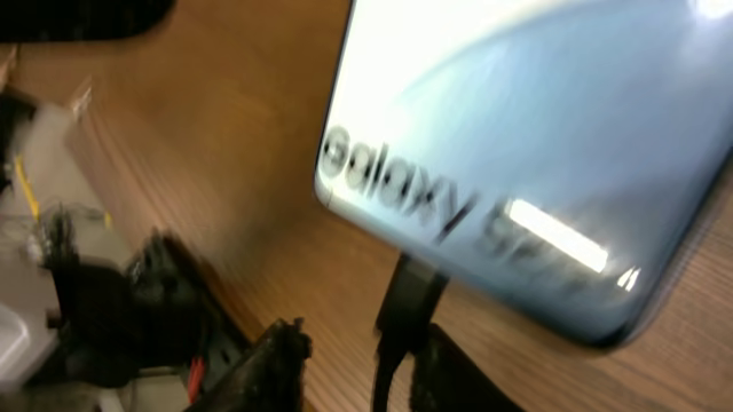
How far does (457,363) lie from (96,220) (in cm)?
264.1

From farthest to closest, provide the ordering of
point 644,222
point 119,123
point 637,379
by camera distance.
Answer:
1. point 119,123
2. point 637,379
3. point 644,222

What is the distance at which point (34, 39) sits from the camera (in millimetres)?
132

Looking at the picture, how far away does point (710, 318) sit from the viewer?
22.1 cm

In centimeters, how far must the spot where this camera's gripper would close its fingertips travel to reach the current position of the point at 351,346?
24.2

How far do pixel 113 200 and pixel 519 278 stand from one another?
2.085 feet

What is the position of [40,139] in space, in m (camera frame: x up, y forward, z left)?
(0.526, 2.965, 2.600)

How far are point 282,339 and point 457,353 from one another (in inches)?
1.43

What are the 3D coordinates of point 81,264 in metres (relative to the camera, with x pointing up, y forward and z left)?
(-0.046, 0.279, 0.213)

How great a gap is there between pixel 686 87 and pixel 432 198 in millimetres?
42

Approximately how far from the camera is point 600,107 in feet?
0.19

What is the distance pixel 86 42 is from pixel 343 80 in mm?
121

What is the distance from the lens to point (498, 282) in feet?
0.23

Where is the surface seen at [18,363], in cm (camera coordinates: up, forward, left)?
(-9.9, 22.8, 21.3)

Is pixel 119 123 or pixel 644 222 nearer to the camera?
pixel 644 222

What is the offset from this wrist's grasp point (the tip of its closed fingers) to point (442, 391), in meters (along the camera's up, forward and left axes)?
(-0.002, -0.023, -0.016)

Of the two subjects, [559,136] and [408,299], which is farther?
[408,299]

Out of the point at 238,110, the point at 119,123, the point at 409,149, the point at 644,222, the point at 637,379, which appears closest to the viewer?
the point at 644,222

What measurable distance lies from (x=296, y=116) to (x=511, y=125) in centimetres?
38.1

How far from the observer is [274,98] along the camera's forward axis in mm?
447

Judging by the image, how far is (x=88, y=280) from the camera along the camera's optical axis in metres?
0.27

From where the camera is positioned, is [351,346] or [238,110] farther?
[238,110]

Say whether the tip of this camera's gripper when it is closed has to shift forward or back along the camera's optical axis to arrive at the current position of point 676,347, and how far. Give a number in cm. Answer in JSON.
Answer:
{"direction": "forward", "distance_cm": 13.0}

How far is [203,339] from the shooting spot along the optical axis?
0.35m

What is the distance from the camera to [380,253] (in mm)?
330

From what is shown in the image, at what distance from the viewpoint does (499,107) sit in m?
0.07

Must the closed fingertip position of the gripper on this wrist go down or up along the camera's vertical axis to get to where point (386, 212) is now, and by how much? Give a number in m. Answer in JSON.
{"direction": "up", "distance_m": 0.033}
